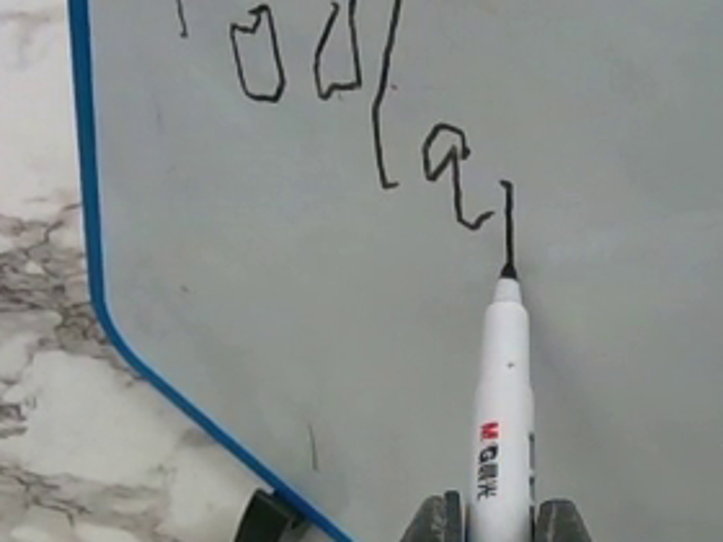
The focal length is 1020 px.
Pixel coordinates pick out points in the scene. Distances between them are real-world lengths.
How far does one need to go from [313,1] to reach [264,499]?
14.7cm

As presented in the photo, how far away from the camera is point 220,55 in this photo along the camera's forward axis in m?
0.219

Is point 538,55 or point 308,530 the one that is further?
point 308,530

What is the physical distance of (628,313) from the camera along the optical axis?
0.174 metres

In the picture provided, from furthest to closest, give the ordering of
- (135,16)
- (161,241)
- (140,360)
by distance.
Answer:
(140,360) → (161,241) → (135,16)

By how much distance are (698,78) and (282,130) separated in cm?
9.7

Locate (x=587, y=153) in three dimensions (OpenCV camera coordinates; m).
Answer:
(0.037, -0.019, 0.165)

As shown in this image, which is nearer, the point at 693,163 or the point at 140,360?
the point at 693,163

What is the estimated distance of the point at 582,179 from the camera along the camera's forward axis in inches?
6.61

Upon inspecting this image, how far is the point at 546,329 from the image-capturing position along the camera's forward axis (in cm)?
19.1

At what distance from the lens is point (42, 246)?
37.1 centimetres

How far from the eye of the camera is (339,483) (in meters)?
0.275

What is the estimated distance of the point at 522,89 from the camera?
0.168 metres

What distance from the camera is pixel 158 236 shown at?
0.274 metres

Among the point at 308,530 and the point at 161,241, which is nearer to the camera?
the point at 161,241

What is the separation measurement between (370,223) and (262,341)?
0.065 m

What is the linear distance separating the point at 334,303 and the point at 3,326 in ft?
0.534

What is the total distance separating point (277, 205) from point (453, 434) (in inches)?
2.51

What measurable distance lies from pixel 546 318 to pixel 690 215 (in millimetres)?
42

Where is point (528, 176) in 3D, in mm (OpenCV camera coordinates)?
(29, -16, 176)

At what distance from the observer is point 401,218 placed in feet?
0.673

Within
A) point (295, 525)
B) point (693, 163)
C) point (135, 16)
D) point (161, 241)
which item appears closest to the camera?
point (693, 163)

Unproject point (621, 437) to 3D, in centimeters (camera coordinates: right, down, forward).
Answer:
(5.0, 3.2, 19.1)
